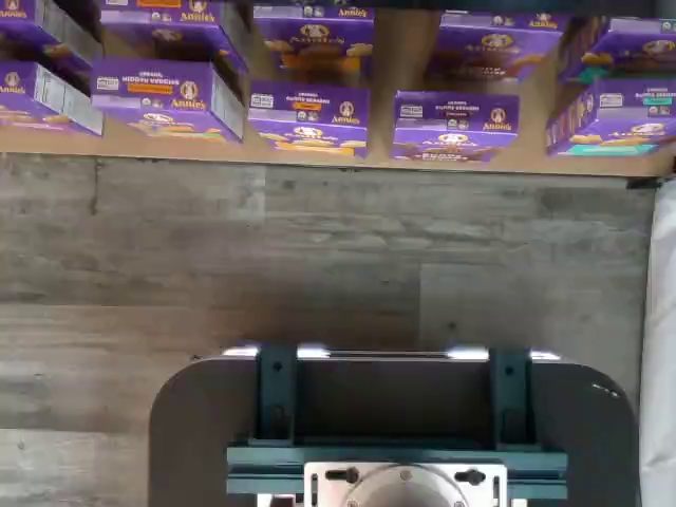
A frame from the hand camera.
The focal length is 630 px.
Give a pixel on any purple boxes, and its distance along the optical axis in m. (308, 117), 0.735 m
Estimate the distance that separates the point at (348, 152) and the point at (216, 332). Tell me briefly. I get 0.365 m.
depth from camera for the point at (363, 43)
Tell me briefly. It's roughly 0.805 m from the lens.
